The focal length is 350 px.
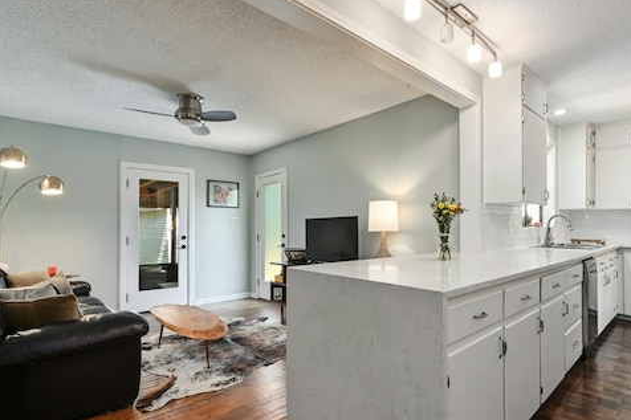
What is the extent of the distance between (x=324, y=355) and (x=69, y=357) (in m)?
1.57

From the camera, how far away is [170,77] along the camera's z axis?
3324mm

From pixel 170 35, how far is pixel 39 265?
12.1ft

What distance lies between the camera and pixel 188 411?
230cm

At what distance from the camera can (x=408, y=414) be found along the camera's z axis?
136 cm

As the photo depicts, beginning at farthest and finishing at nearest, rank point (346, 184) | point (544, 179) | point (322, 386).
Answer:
point (346, 184) → point (544, 179) → point (322, 386)

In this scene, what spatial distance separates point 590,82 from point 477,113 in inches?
45.2

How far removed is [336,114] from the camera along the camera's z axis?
169 inches

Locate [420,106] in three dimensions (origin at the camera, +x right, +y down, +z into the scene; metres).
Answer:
(1.14, -1.09, 3.72)

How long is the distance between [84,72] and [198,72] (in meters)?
0.98

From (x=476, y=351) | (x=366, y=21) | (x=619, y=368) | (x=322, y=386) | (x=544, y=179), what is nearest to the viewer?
(x=476, y=351)

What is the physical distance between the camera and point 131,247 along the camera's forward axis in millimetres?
5238

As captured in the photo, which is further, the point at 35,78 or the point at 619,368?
the point at 35,78

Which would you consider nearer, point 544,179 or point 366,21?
point 366,21

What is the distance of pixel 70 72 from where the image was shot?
3.25 m

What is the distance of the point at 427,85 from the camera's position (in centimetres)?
270

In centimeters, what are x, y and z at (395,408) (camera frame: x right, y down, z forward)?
(34, 83, 140)

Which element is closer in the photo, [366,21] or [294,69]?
[366,21]

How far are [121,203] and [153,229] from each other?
571mm

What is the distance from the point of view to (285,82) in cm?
338

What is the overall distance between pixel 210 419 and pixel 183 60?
2.68 m

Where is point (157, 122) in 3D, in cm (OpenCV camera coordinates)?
(-196, -109, 461)

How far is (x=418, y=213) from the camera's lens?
3.70 metres
